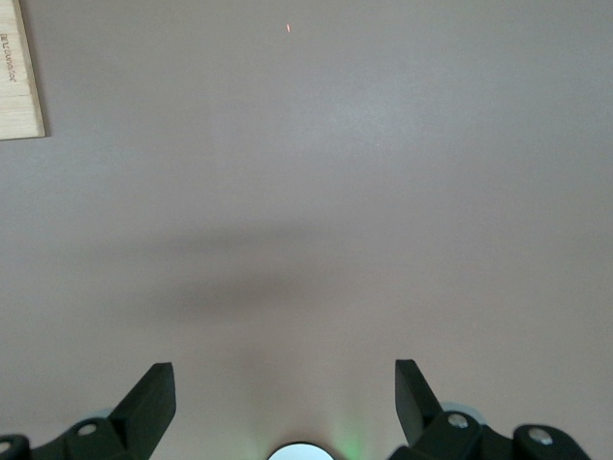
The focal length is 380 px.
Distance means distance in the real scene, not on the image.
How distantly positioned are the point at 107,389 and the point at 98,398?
0.027 m

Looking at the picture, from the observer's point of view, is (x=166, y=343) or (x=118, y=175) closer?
(x=118, y=175)

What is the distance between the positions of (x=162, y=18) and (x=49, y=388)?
69.7cm

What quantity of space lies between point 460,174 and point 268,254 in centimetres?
35.0

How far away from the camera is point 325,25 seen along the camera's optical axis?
582mm

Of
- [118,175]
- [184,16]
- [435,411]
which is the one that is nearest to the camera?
[435,411]

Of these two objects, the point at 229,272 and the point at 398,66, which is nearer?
the point at 398,66

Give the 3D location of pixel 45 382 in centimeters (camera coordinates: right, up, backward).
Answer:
(-49.6, -28.9, -70.8)

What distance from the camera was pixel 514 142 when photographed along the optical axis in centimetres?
60.7

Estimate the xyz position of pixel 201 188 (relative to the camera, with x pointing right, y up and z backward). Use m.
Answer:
(-0.176, 0.070, -0.634)

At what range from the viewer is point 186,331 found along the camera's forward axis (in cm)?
68.2

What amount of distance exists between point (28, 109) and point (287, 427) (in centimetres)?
71.7

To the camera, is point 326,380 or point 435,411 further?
point 326,380

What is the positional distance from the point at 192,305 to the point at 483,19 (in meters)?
0.673

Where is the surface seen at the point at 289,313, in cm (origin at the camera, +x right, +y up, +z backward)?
(-3.1, -14.9, -67.1)

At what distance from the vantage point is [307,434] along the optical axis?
716 mm

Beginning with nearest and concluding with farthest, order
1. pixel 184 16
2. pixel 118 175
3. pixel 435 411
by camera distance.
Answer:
1. pixel 435 411
2. pixel 184 16
3. pixel 118 175

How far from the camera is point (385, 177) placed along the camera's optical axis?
2.043 ft

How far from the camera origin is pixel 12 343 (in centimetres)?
69.5

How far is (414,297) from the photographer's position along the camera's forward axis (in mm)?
660

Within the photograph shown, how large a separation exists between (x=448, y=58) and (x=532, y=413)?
0.658 metres

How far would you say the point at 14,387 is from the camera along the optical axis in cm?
71.2

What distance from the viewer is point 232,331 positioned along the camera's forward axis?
680mm
